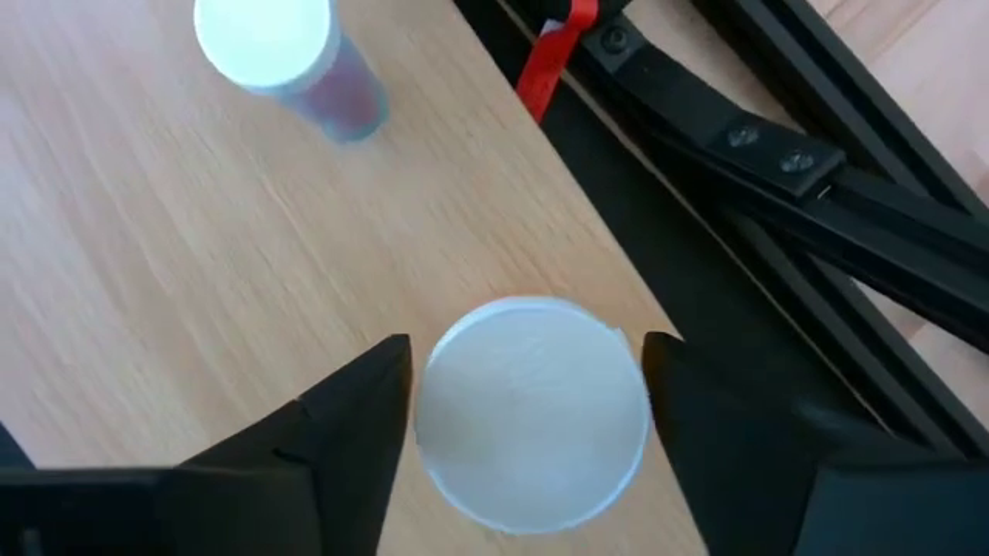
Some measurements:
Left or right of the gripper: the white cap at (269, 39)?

left

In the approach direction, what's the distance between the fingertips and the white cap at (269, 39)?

10 millimetres

